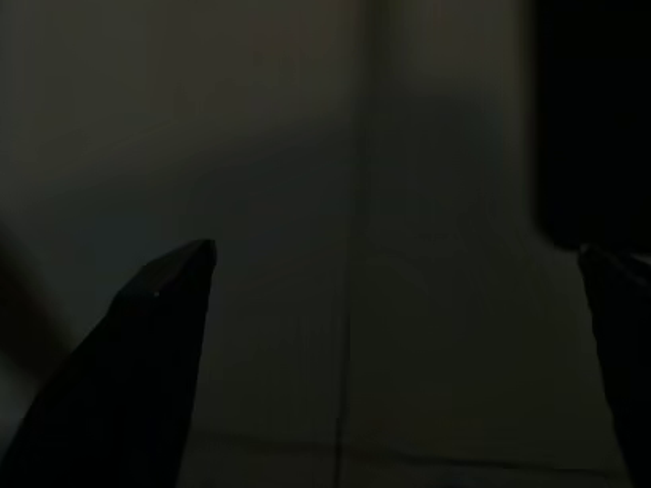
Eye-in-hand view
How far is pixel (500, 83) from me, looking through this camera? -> It's about 78.6 cm away.
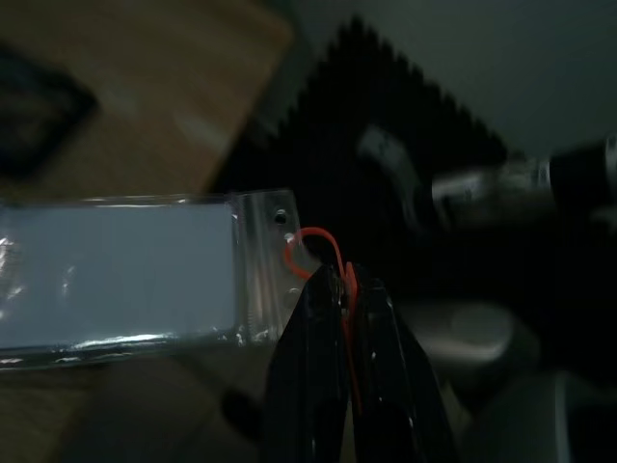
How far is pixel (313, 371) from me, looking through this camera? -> It's about 7.1 cm away.
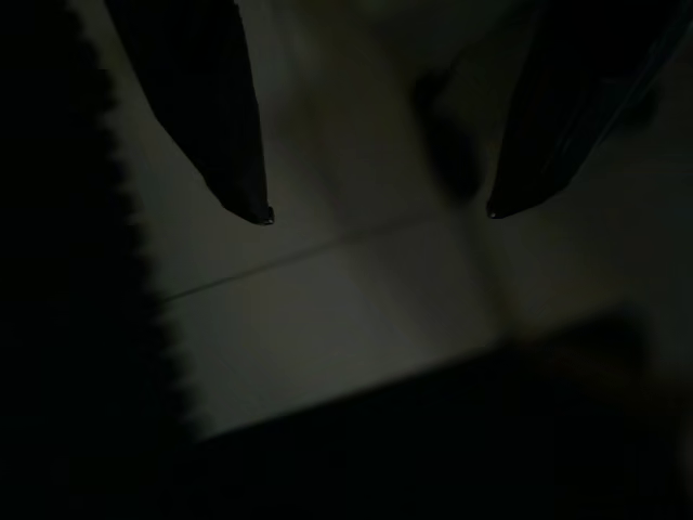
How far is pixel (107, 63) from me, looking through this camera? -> It's about 71.0 cm away.
